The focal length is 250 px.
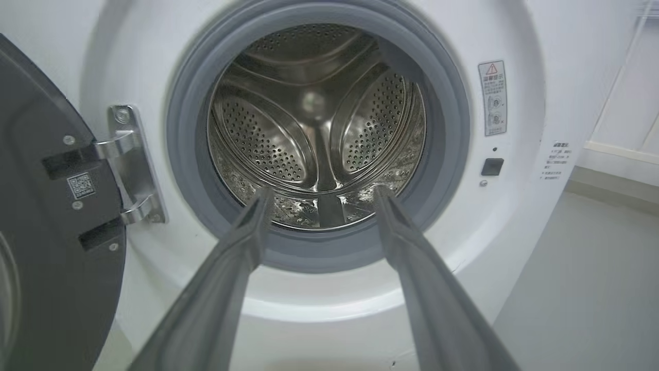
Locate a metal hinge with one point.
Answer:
(131, 165)

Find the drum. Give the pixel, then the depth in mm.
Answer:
[319,118], 687 mm

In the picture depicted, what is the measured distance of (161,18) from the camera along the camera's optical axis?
220 millimetres

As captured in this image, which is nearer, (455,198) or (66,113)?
(66,113)

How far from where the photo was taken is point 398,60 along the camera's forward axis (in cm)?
28.8

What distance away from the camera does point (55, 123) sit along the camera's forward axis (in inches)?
7.53

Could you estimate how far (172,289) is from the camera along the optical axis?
1.121ft

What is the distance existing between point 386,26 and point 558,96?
0.195 meters

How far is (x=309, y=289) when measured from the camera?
15.19 inches

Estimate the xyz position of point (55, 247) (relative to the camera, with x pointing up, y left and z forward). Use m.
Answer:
(-0.059, 0.235, 0.206)

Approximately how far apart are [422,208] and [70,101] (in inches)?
15.70

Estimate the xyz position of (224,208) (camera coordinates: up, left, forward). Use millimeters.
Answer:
(-40, 139, 340)

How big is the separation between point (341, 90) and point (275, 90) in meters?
0.170

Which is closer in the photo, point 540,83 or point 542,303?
point 540,83

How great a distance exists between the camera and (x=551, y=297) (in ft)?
2.292

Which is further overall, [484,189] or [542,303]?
[542,303]

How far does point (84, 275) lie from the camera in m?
0.232

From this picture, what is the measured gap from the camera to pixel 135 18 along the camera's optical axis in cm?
21.6

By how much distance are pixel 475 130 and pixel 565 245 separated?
3.242 feet
